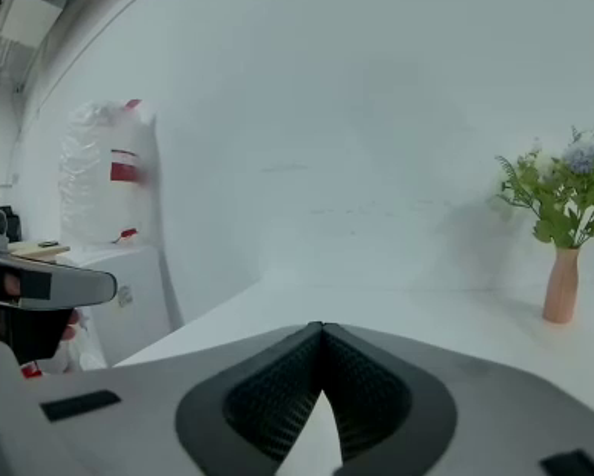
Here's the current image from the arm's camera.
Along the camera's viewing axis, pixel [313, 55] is 0.498 meters out.
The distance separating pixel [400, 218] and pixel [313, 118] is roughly 0.323 meters.
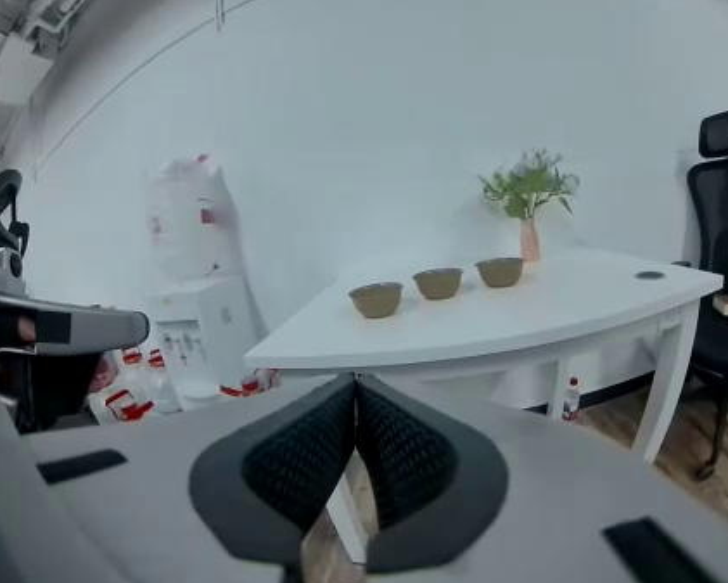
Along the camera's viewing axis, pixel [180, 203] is 0.832 meters out.
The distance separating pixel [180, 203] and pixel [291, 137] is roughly 0.510 meters.
